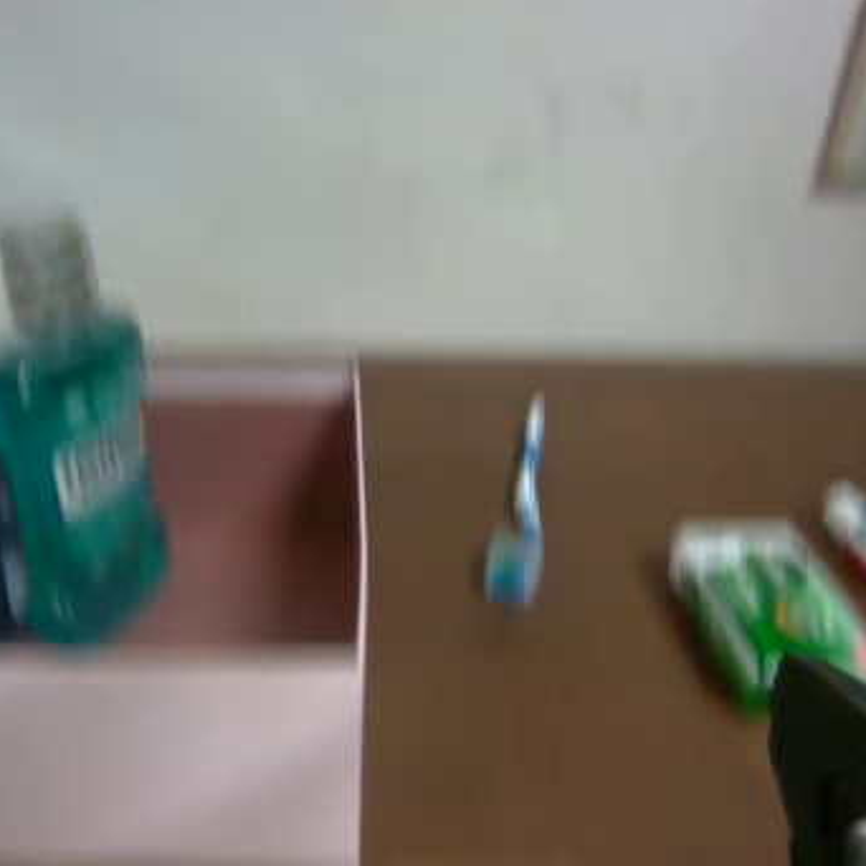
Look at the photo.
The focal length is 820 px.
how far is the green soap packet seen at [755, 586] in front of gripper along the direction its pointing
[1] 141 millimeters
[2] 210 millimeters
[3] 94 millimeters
2
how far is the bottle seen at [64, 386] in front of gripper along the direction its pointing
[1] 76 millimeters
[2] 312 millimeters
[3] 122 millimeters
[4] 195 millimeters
4
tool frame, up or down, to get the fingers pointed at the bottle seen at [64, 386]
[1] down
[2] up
1
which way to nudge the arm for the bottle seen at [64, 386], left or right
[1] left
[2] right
1
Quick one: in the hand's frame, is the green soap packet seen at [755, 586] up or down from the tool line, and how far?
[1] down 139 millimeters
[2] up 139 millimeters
1
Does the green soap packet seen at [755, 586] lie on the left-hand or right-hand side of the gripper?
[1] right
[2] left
1
